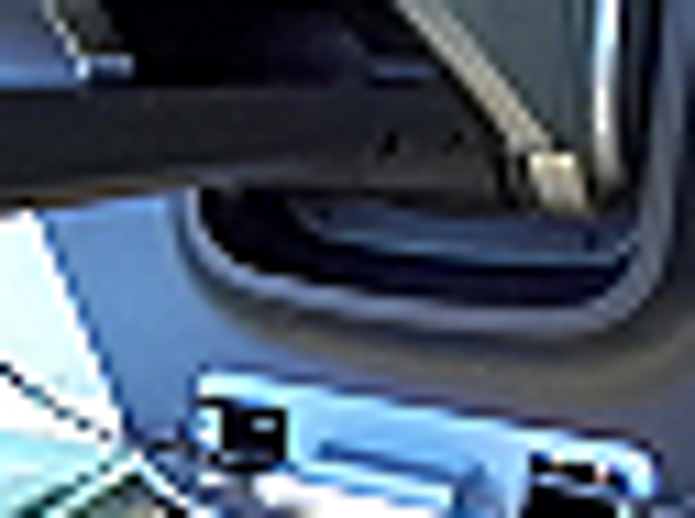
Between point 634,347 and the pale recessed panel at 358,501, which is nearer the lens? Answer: point 634,347
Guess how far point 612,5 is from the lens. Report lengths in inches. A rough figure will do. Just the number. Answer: 13
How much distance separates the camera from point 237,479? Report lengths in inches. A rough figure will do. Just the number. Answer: 20
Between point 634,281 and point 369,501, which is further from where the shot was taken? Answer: point 369,501
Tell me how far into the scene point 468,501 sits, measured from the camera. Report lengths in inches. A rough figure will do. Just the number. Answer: 17
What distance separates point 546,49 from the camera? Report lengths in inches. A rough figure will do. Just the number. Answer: 13
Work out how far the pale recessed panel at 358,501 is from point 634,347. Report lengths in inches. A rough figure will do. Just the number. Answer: 6
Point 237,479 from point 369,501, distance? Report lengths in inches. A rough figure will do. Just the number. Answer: 3
